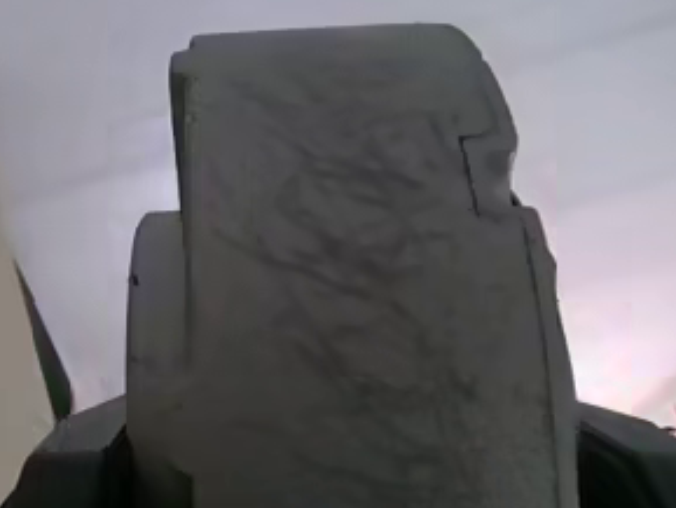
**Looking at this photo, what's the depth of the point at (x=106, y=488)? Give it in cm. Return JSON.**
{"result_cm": 7.2}

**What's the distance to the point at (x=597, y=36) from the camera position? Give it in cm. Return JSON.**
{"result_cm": 91.9}

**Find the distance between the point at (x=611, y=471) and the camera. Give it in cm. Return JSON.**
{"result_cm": 7.5}

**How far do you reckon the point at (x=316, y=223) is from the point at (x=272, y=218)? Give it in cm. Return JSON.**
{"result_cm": 0.4}

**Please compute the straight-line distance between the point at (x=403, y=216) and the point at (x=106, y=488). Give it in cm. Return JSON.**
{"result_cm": 3.4}

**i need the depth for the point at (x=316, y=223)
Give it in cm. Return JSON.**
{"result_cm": 8.1}

